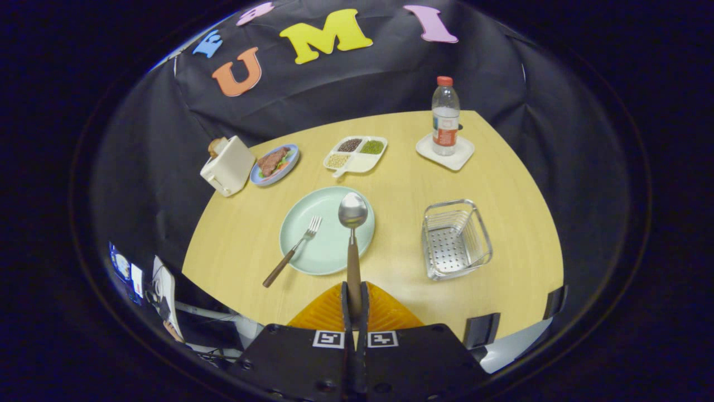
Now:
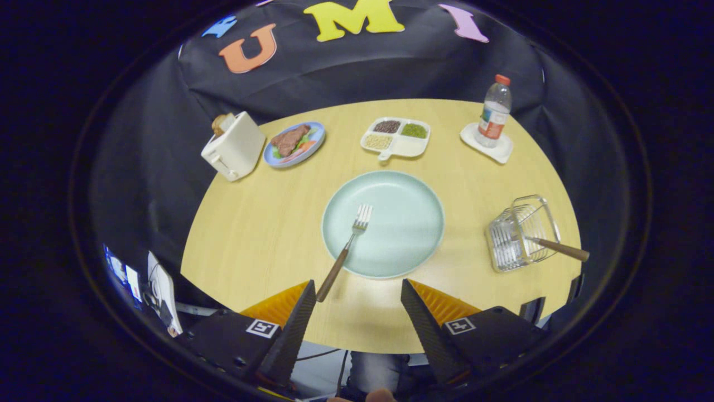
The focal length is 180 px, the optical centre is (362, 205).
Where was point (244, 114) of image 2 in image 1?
[235, 138]
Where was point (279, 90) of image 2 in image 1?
[267, 113]
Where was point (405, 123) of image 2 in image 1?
[366, 141]
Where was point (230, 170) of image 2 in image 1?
[224, 187]
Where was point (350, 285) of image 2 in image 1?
[297, 280]
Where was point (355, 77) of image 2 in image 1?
[331, 98]
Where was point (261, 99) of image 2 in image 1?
[253, 122]
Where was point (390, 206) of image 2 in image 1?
[335, 217]
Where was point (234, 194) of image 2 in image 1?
[227, 208]
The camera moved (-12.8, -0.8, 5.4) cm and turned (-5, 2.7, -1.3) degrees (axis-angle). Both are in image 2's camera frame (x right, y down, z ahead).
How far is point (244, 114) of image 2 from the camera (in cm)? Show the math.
In image 1: (235, 138)
Lens distortion: too large to triangulate
Depth ≈ 41.3 cm
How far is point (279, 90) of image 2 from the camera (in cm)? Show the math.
In image 1: (267, 113)
Lens distortion: too large to triangulate
Depth ≈ 57.8 cm
